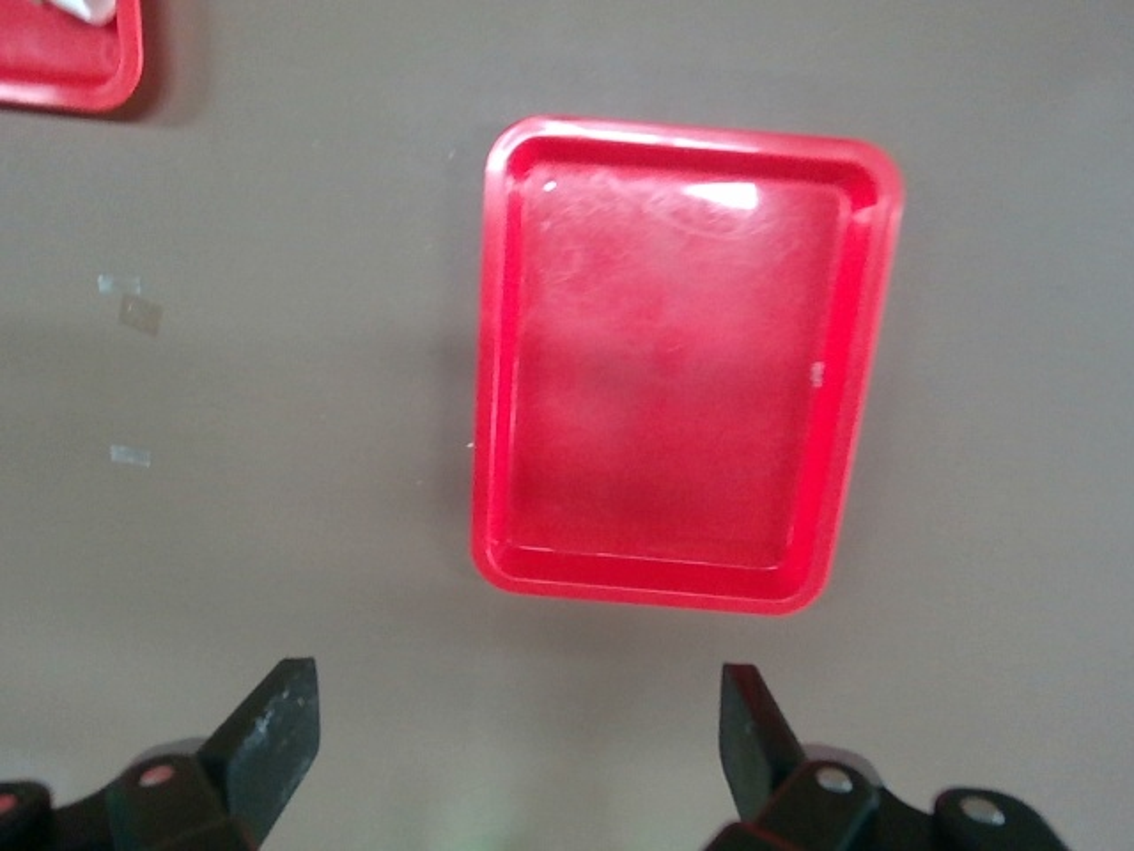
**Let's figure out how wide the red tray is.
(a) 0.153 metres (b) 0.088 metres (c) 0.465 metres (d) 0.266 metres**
d

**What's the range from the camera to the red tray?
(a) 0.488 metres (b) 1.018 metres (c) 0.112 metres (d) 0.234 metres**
a

